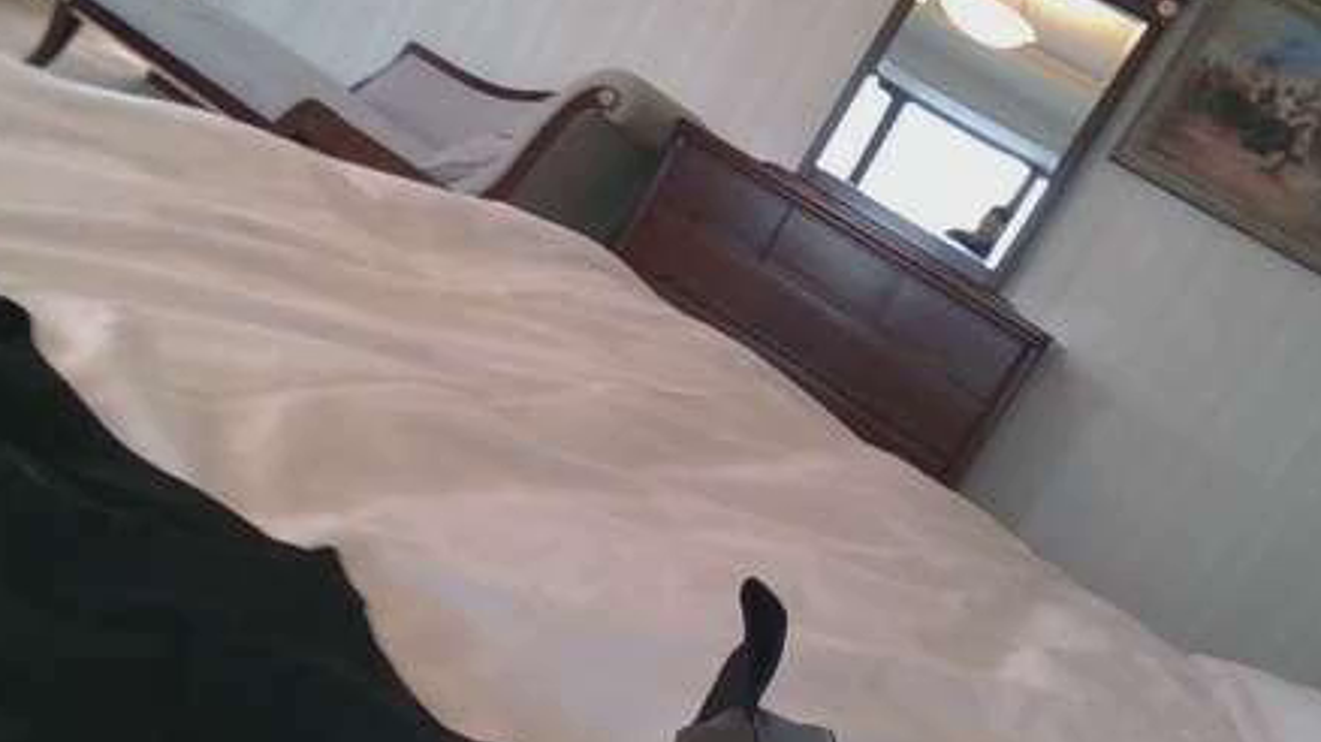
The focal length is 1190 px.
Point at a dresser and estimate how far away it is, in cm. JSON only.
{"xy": [918, 357], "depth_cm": 290.9}
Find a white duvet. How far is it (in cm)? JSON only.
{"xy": [420, 381], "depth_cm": 70.7}
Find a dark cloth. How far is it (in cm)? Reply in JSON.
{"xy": [113, 722], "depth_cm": 32.3}
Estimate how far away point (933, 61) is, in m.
3.262
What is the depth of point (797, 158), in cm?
342.4
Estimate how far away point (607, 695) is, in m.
0.501
